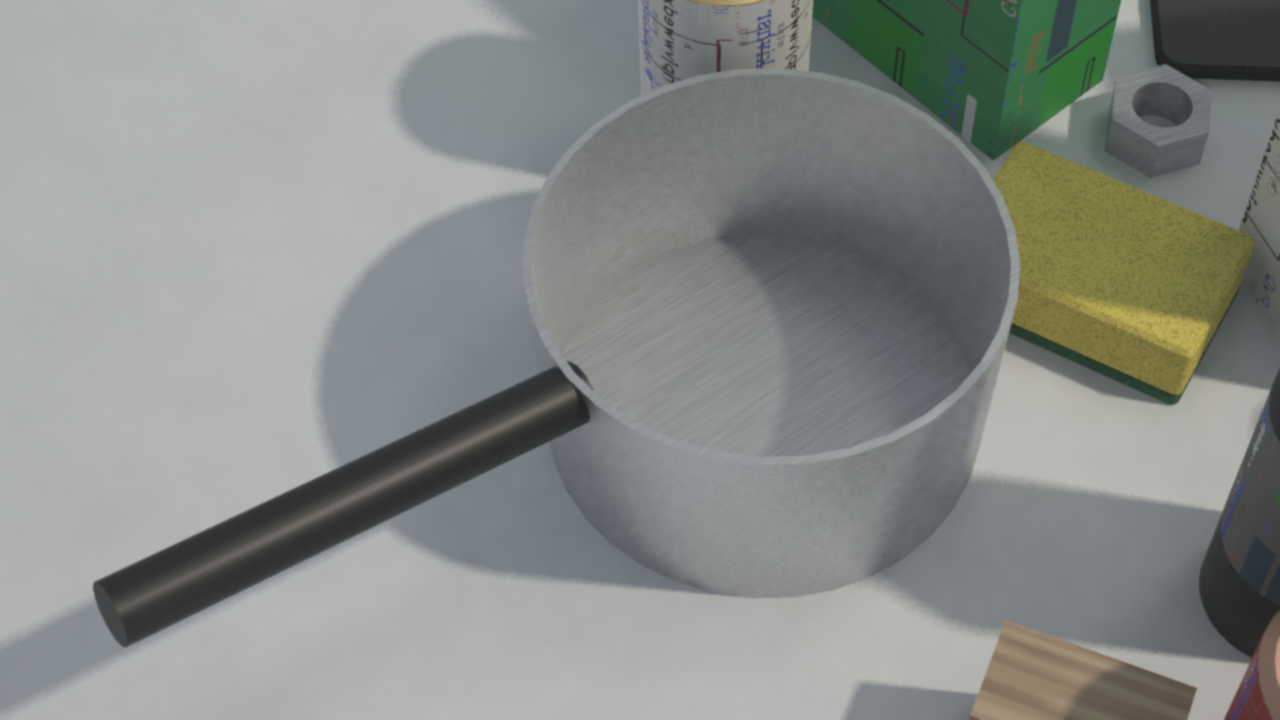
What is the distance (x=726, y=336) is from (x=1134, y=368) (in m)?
0.154

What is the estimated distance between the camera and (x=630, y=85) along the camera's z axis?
2.993 feet

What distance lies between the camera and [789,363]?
0.825m

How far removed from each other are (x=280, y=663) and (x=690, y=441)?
0.558ft

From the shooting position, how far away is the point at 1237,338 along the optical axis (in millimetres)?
832

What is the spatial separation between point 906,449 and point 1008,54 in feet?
0.657

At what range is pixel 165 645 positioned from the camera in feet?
2.519

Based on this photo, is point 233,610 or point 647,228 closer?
point 233,610

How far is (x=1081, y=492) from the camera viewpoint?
79.5cm

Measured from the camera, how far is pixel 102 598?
0.645 meters

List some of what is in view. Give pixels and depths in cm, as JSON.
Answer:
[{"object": "pot", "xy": [711, 332], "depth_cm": 83.4}, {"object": "nut", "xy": [1164, 102], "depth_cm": 88.9}]

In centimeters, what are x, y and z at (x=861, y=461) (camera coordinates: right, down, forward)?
(7.2, 3.3, 70.1)

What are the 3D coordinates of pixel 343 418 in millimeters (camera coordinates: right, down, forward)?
(-112, 22, 820)

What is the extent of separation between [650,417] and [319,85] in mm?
221

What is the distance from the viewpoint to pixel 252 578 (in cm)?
65.9

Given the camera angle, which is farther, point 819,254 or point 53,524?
point 819,254

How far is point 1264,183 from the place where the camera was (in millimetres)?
805

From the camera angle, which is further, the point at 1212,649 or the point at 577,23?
the point at 577,23
